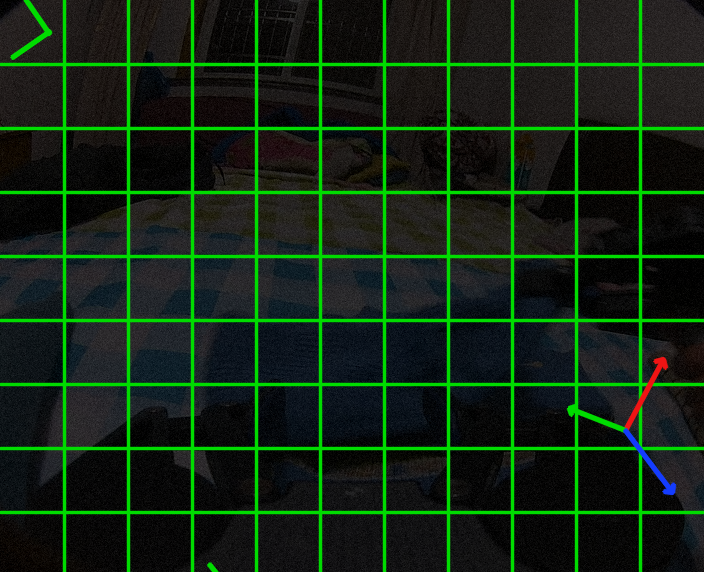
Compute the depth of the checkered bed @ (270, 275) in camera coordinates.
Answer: 41 centimetres
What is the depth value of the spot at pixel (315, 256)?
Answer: 50 centimetres
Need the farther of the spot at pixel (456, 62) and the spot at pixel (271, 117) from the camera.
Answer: The spot at pixel (456, 62)
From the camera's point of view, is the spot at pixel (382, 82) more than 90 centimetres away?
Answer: Yes
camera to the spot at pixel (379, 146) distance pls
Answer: 184 centimetres
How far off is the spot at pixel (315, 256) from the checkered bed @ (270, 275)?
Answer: 11 centimetres
